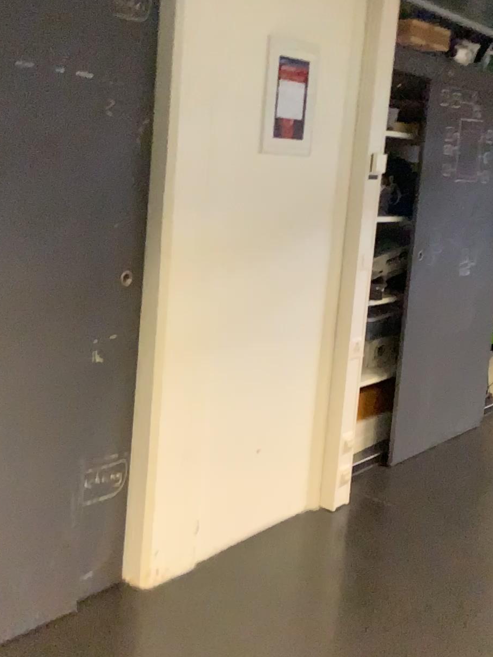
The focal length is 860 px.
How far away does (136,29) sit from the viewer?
2.57m

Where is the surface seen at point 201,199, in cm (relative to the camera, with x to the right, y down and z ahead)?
(-15, -43, 284)

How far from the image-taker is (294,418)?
11.7 feet

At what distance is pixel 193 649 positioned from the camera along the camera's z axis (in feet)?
8.72

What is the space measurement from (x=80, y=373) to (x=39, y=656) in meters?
0.82

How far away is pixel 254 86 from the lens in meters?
2.95

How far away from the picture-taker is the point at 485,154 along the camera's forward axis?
4349 millimetres

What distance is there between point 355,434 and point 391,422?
24 centimetres

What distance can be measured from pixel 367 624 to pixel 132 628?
76 centimetres

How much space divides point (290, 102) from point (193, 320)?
898mm

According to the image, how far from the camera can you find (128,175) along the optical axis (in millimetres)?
2656

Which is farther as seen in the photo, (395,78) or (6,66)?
(395,78)

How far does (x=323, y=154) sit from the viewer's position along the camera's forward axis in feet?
11.0

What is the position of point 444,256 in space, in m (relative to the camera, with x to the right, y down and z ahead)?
(1.02, -0.37, 4.39)

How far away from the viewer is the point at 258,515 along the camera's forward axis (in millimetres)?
3471

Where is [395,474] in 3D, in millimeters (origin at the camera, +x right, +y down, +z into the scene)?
(726, 708, 4223)

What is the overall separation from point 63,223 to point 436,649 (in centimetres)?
173

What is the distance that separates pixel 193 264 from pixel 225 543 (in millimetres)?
1120

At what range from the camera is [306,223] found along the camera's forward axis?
132 inches
